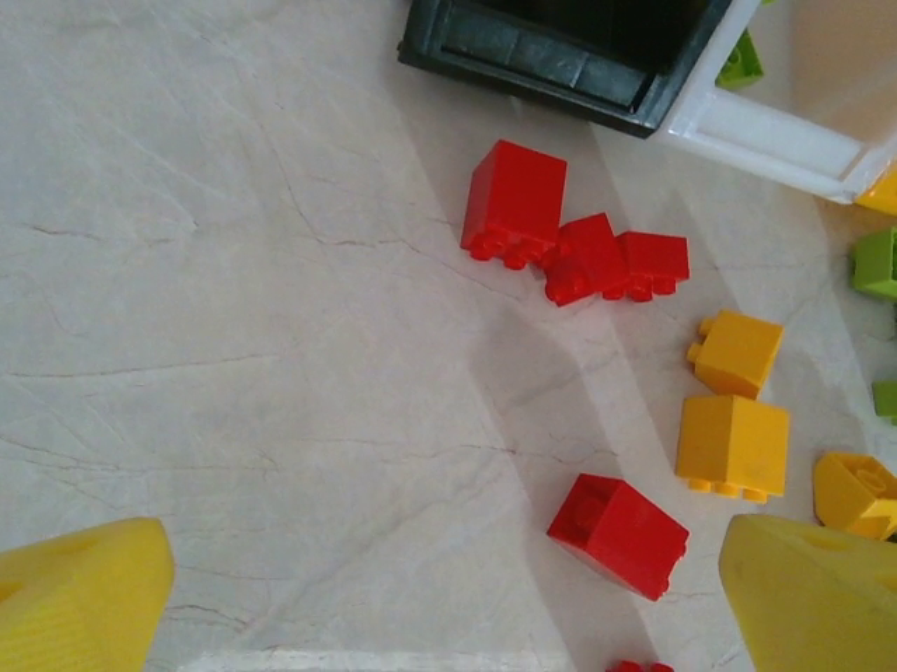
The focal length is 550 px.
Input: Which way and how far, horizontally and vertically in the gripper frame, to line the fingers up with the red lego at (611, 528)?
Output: 0.066 m right / 0.087 m down
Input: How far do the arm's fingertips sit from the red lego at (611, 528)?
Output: 0.142 m
